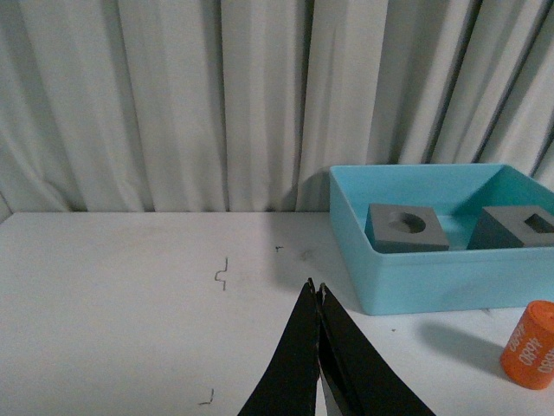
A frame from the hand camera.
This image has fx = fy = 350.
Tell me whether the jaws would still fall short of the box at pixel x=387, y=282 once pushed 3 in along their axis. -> Yes
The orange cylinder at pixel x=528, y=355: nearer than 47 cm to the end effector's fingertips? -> Yes
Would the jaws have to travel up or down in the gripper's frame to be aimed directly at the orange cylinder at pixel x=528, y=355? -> down
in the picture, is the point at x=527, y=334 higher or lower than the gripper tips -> Lower
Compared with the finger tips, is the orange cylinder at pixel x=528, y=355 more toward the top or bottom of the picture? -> Bottom
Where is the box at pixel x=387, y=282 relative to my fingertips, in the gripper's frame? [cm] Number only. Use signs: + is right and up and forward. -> 11.5, -19.1, 21.9
